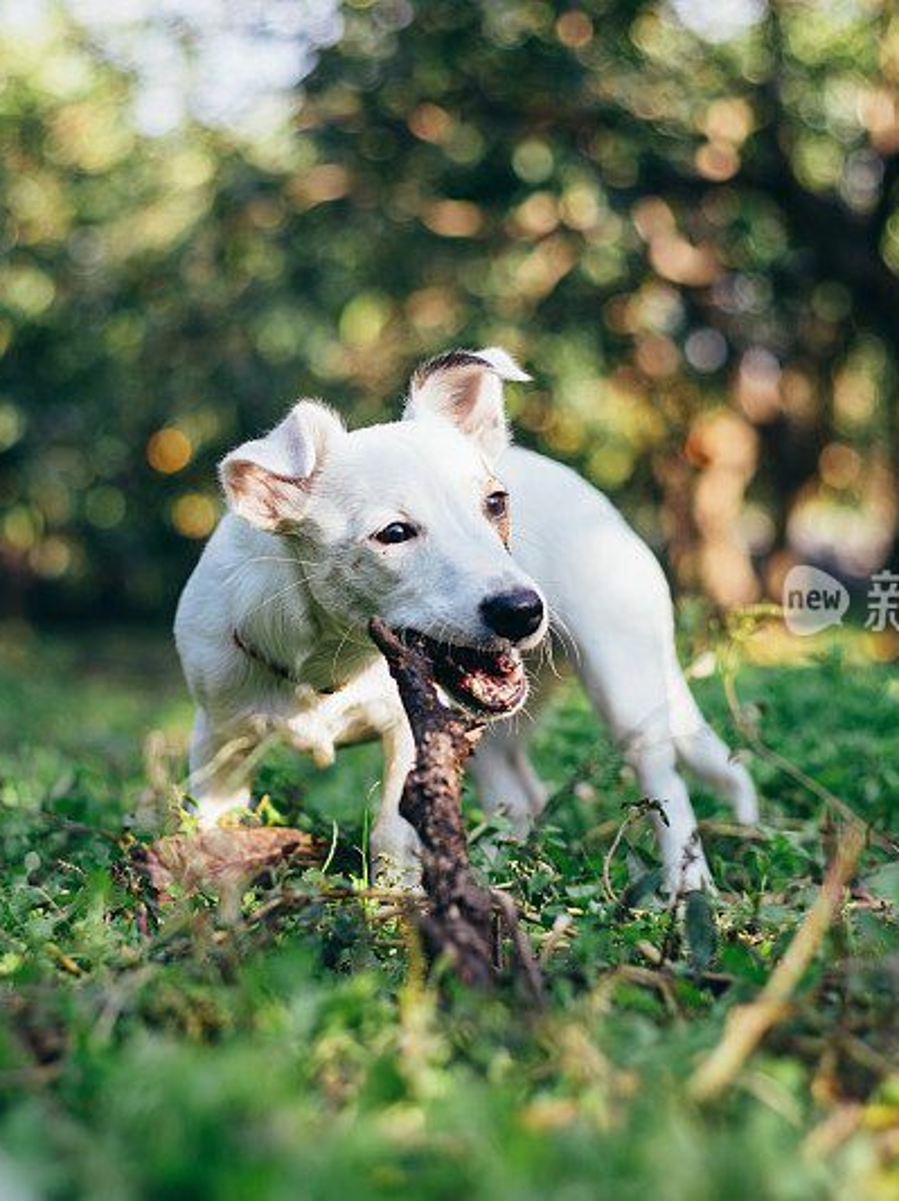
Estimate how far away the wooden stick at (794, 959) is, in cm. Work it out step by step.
Endpoints: (864, 829), (697, 1103)
Actual size ≈ 44.8 cm
Size in the image = sqrt((864 - 697)^2 + (1103 - 829)^2) = 321 px
Focal length ≈ 1400 px
Distance from the camera = focal length * actual size / size in the image = 1400 * 44.8 / 321 = 195.4 cm
